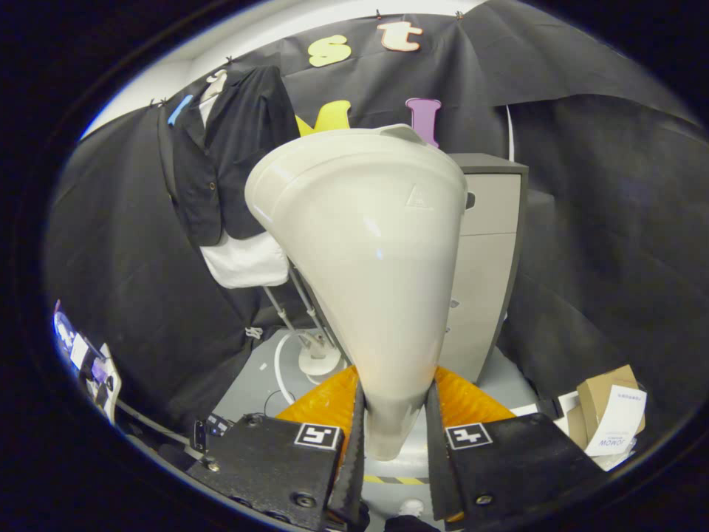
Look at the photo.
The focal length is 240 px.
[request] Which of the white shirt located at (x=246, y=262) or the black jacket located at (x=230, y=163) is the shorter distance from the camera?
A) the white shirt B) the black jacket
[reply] B) the black jacket
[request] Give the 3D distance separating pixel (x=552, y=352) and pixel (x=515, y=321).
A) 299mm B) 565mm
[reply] A) 299mm
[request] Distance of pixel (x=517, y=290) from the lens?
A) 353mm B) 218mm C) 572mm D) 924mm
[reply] D) 924mm
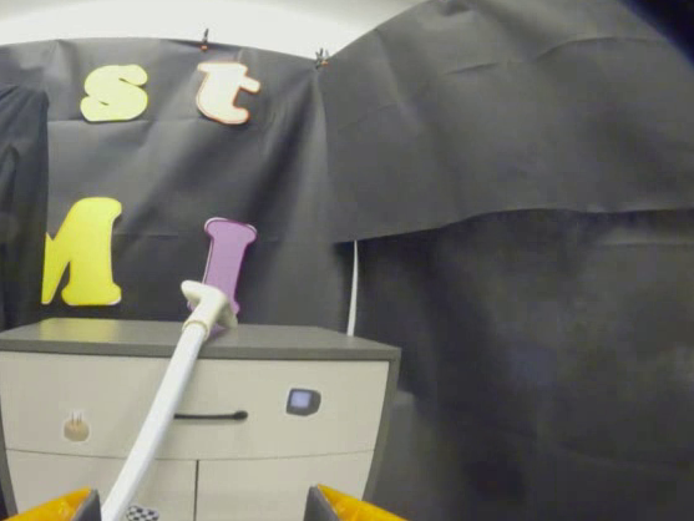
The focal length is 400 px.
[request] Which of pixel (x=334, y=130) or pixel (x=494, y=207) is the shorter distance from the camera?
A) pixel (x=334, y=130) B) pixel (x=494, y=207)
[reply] B) pixel (x=494, y=207)
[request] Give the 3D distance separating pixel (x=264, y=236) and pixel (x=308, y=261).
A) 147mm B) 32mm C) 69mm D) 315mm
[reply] A) 147mm
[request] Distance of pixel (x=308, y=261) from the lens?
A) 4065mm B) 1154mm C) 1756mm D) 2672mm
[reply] B) 1154mm
